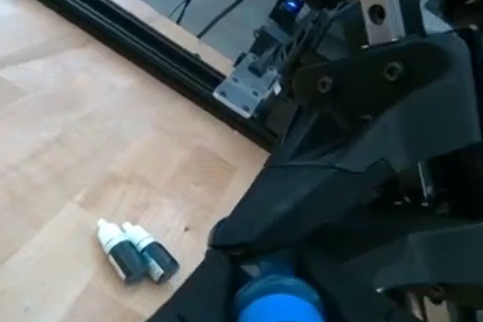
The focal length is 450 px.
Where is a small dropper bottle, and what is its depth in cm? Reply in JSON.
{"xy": [124, 258], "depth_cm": 28.7}
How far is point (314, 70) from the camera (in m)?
0.14
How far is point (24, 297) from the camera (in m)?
0.25
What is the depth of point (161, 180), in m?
0.38
